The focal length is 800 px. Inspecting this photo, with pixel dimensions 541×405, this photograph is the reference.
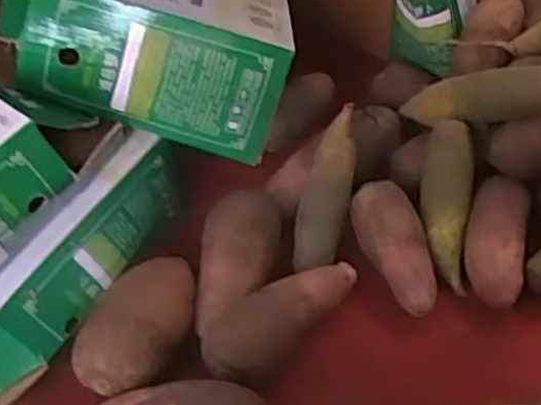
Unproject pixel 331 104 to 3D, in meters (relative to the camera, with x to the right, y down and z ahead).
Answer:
(0.083, -0.132, 1.075)

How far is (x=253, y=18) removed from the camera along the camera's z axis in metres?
0.888

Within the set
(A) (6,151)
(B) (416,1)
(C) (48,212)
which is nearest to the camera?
(A) (6,151)

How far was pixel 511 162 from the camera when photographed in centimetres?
86.9

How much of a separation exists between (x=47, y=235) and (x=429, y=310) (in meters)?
0.400

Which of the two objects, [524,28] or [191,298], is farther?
[524,28]

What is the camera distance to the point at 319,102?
1.063 meters

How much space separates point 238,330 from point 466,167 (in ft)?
1.003

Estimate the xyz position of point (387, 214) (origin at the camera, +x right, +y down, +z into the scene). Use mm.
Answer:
(126, 13, 854)

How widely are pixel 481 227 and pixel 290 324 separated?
0.238 meters

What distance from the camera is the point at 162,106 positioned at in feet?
2.771

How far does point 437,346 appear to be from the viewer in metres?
0.786

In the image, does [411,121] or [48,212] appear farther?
[411,121]

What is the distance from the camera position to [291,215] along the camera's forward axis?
3.044 ft

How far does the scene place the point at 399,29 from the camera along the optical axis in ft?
3.421

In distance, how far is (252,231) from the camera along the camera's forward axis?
0.856m

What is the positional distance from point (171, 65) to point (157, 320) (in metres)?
0.256

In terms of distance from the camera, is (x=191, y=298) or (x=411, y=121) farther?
(x=411, y=121)

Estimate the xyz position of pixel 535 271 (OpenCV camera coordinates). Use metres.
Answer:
(0.279, 0.073, 0.822)

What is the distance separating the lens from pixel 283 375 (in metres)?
0.767

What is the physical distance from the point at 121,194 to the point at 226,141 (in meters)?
0.124

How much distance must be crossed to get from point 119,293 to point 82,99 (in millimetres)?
207

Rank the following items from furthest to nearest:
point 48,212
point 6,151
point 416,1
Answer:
point 416,1
point 48,212
point 6,151
